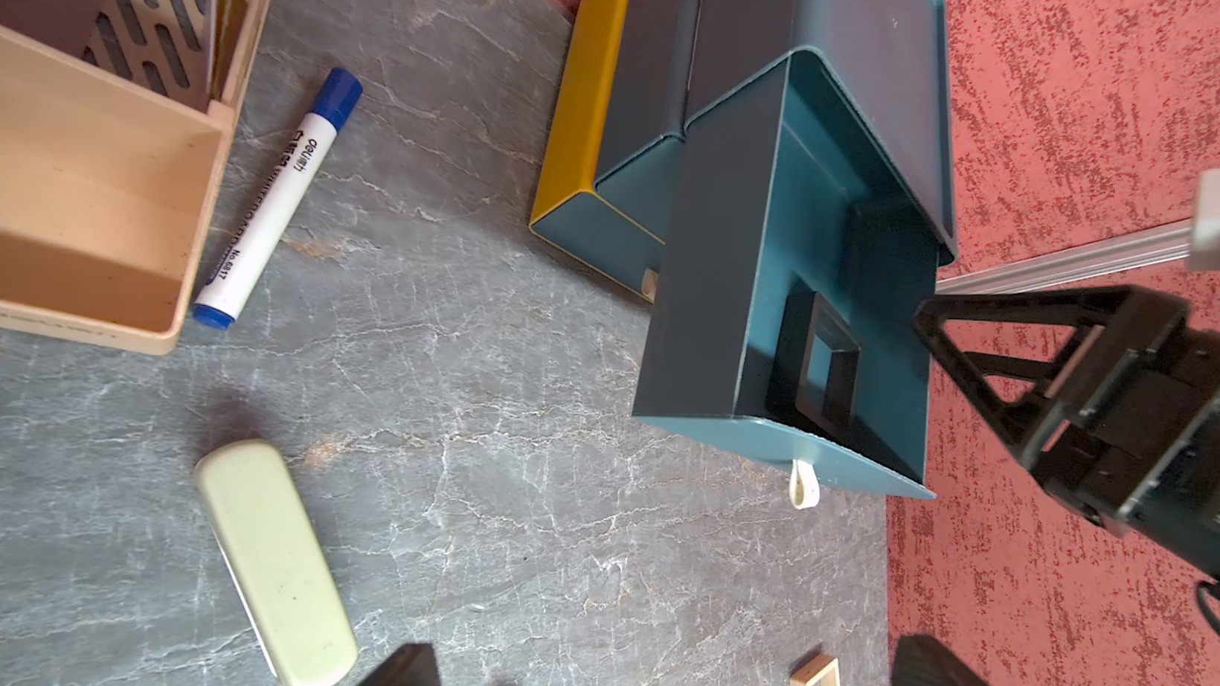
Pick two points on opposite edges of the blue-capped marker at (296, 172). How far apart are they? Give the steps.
Actual size ≈ 14.5 cm
Opposite edges: (206, 325), (354, 77)
Apparent size = √((354 − 206)² + (325 − 77)²) = 289 px
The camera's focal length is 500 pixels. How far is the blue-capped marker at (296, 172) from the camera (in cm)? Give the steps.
Depth = focal length × actual size ÷ apparent size = 500 × 14.5 ÷ 289 = 25.1 cm
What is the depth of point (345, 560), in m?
0.258
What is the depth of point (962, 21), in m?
0.415
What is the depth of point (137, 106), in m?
0.157
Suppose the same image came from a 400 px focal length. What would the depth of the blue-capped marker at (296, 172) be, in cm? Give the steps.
Depth = focal length × actual size ÷ apparent size = 400 × 14.5 ÷ 289 = 20.1 cm
